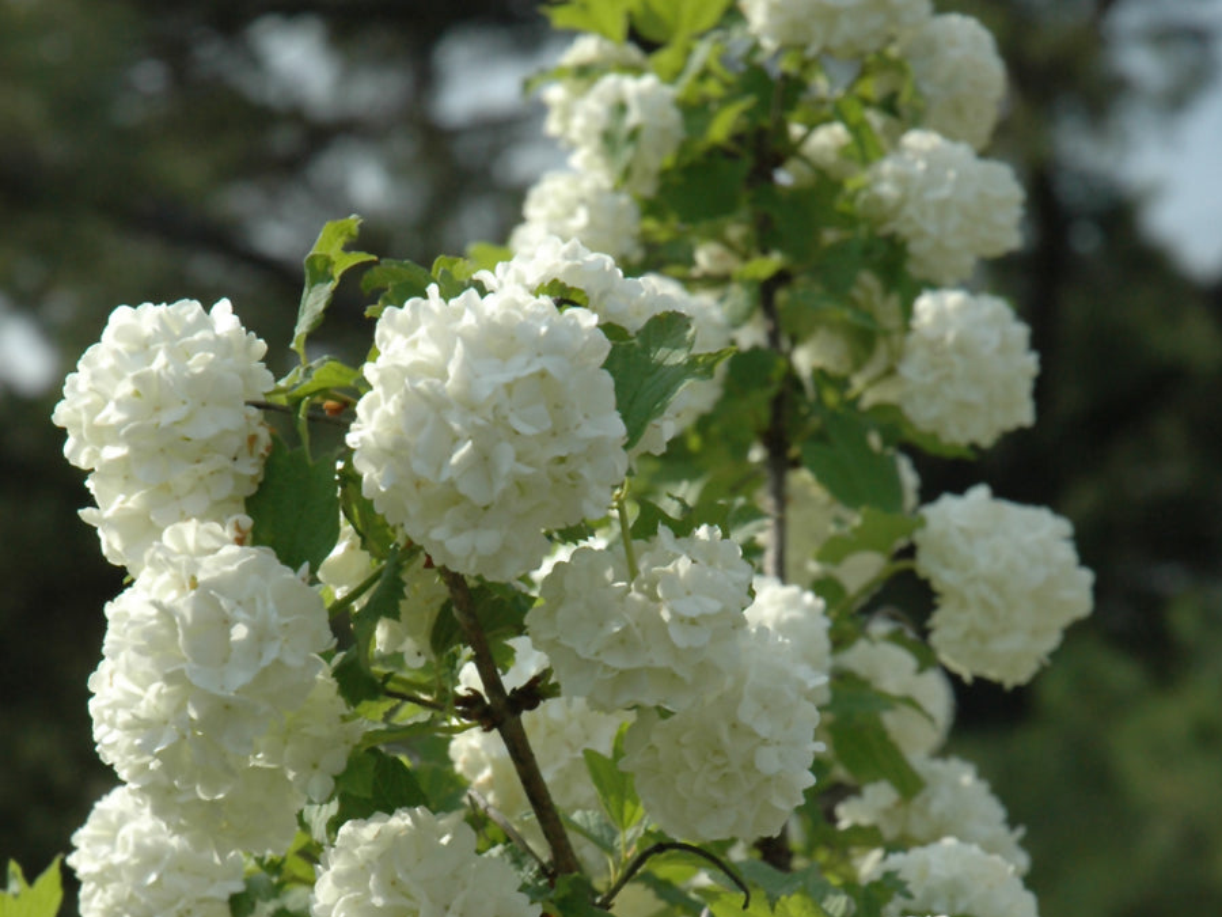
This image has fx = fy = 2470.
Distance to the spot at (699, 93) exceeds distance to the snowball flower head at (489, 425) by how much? 41.9 cm.
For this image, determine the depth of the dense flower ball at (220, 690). 56.4 cm.
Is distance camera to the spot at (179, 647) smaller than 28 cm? No.
